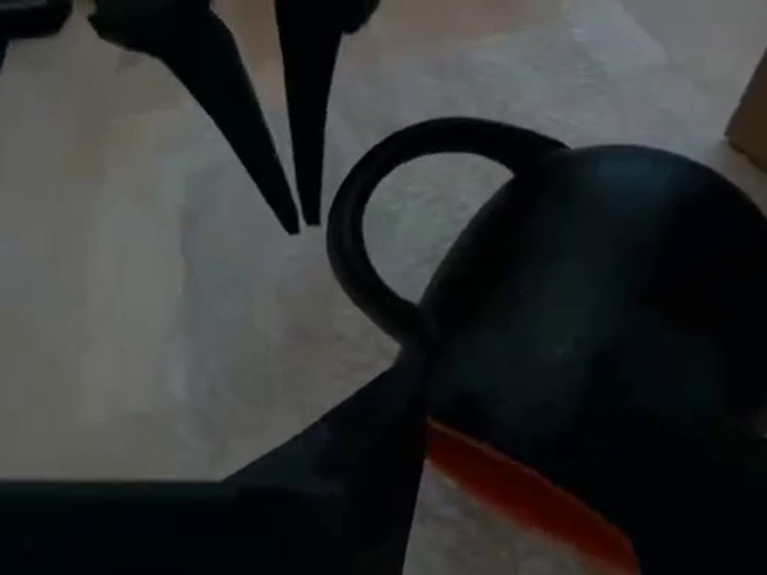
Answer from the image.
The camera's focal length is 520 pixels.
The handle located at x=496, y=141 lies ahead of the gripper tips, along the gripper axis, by 0.074 meters.
